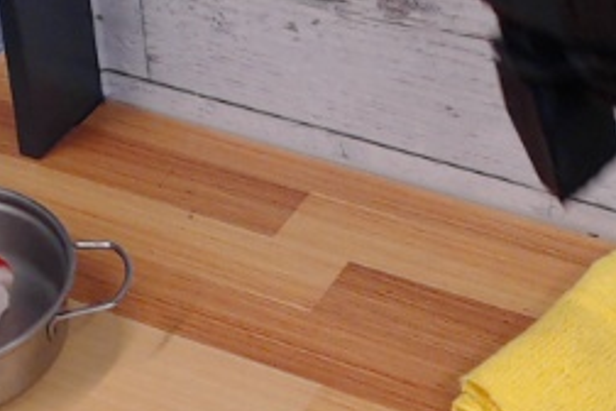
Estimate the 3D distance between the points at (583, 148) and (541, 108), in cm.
2.8
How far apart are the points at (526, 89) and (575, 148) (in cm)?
3.2
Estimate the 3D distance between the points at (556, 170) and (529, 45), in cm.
4.1
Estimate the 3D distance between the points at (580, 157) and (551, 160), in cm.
1.3
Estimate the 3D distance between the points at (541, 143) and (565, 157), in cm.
1.1
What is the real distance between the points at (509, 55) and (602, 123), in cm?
4.4
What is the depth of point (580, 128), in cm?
43.3
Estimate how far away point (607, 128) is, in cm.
44.2
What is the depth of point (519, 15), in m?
0.400
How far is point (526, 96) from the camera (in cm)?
41.5
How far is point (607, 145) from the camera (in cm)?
44.6
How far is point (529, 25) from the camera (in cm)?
41.1
